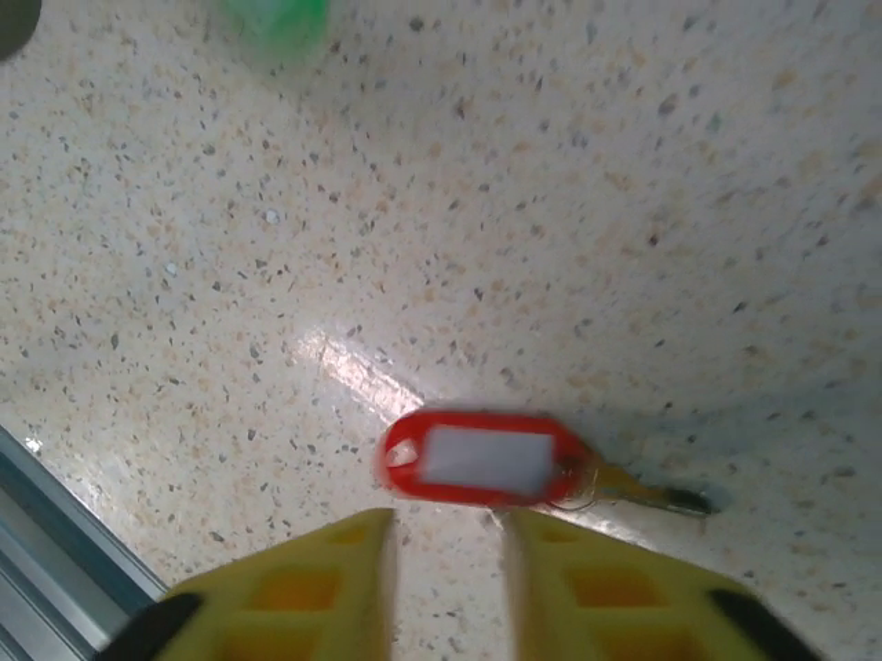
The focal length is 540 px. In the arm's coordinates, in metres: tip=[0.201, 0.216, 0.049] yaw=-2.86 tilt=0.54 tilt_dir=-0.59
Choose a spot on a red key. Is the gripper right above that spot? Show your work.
Red key: at (483, 462)
Going straight down, the gripper lands at: (502, 478)
Error right in the image ≈ -0.005 m
Error up in the image ≈ 0.004 m
Image right, in the arm's axes = (cos(yaw), sin(yaw)) = (cos(-2.86), sin(-2.86)) = (-0.961, -0.278)
Image up, in the arm's axes = (-sin(yaw), cos(yaw)) = (0.278, -0.961)
Move = error right * image right + error up * image up = -0.005 * (-0.961, -0.278) + 0.004 * (0.278, -0.961) = (0.006, -0.002) m
Goal = tip + move = (0.201, 0.216) + (0.006, -0.002) = (0.207, 0.214) m
Length of the move = sqrt(0.006^2 + (-0.002)^2) = 0.006 m
Lined up (within 0.02 m)? 0.006 < 0.02, so yes
